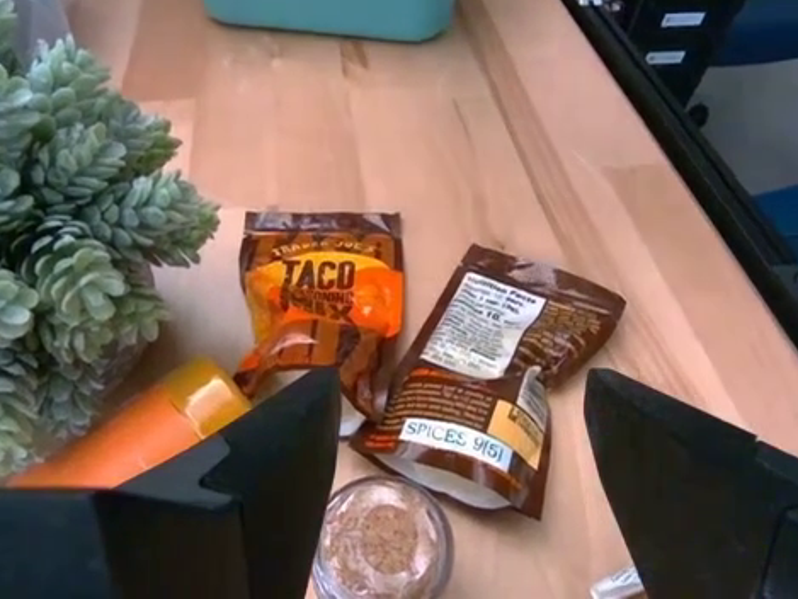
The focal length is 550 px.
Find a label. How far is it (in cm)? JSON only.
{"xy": [490, 312], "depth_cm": 25.2}
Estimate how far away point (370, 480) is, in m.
0.152
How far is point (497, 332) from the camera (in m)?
0.239
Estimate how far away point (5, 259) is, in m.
0.140
